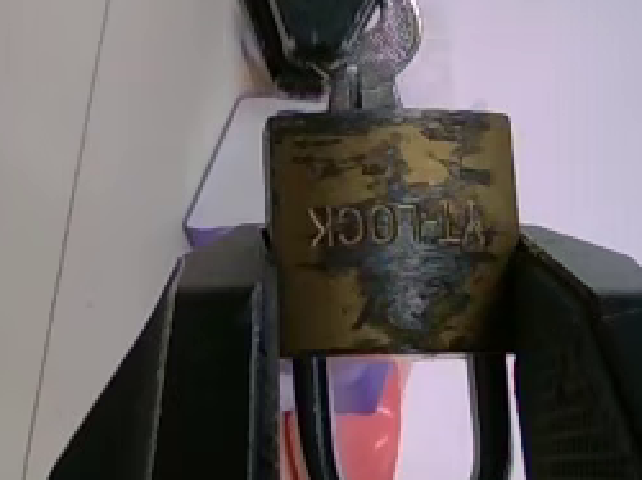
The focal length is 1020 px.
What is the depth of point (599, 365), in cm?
7.1
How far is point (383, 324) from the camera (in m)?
0.095
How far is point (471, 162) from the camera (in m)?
0.098
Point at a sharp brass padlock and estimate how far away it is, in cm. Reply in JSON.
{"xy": [391, 204], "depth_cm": 9.7}
